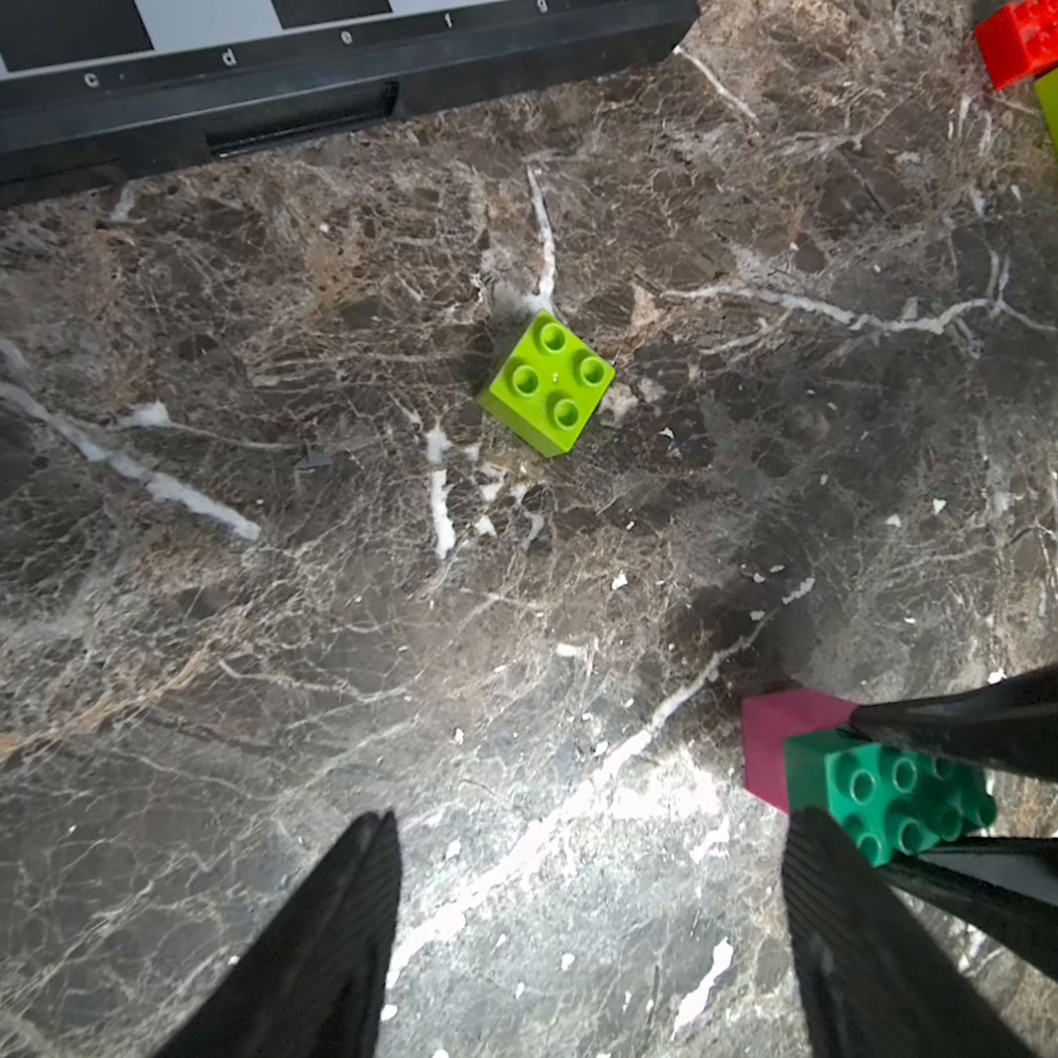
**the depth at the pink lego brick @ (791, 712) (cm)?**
22.8

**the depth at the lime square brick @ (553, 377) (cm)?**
21.1

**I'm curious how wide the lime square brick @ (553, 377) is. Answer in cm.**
3.2

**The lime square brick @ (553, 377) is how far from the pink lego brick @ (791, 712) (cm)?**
13.4

